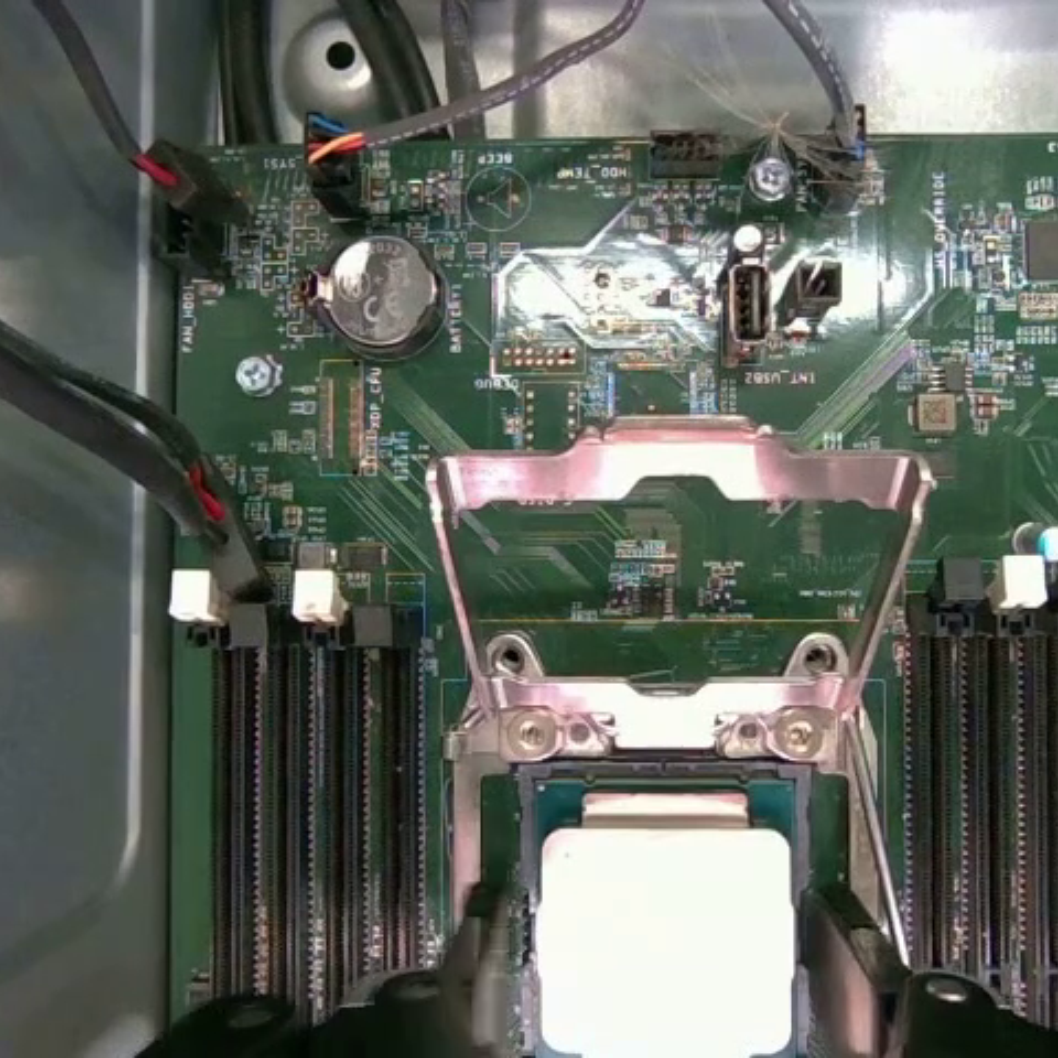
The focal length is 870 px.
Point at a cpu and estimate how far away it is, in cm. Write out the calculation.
Pixel: (662, 937)
Opposite edges: (534, 942), (794, 942)
Apparent size = 794 - 534 = 260 px
True size: about 4.4 cm
Distance = focal length * true size / apparent size = 870 * 4.4 / 260 = 14.7 cm
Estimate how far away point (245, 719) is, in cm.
15.6
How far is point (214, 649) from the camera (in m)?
0.156
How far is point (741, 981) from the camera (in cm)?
14.7
